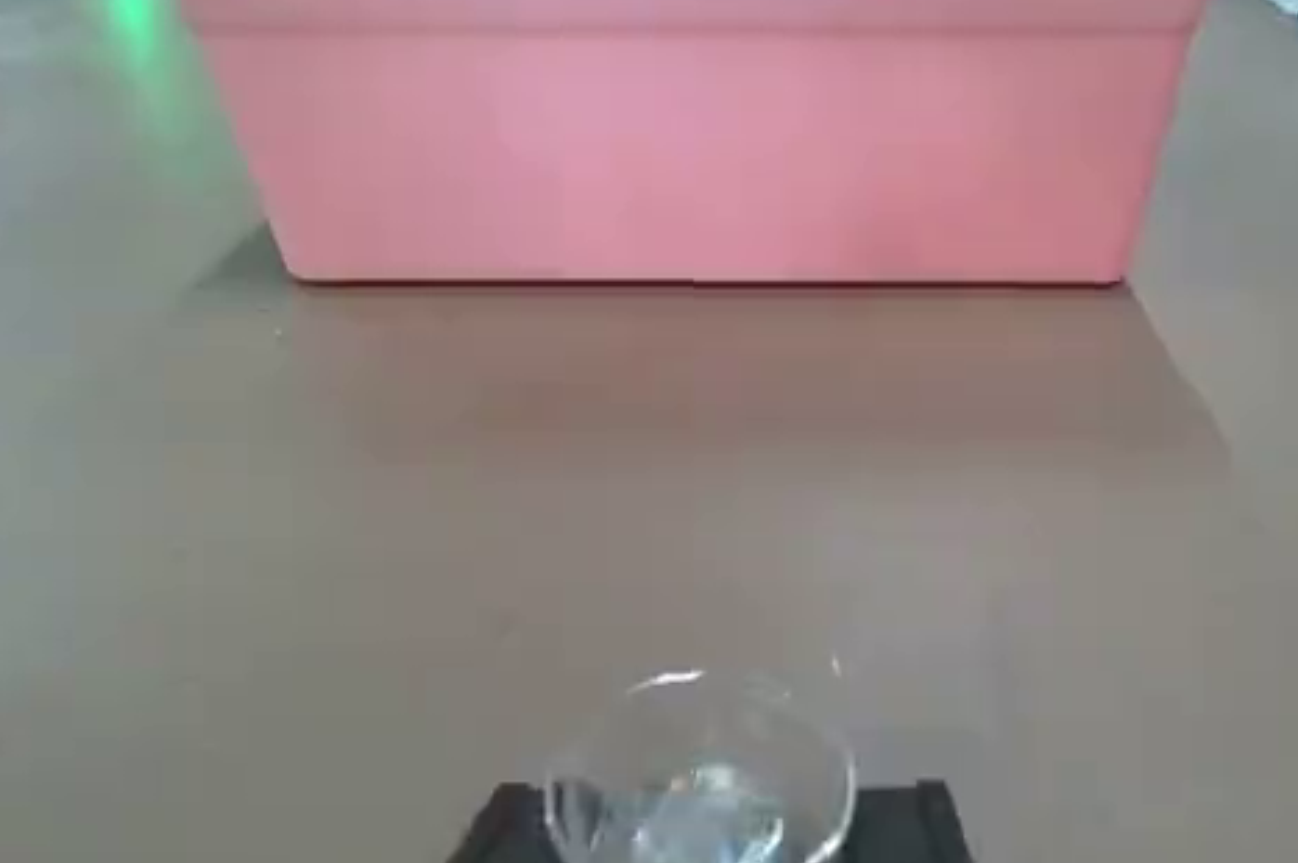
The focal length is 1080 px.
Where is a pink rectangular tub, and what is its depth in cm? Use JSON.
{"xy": [700, 123], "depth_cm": 34.2}
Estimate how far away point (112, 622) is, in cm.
23.4
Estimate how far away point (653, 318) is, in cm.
36.2
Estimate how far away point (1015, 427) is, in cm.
30.5
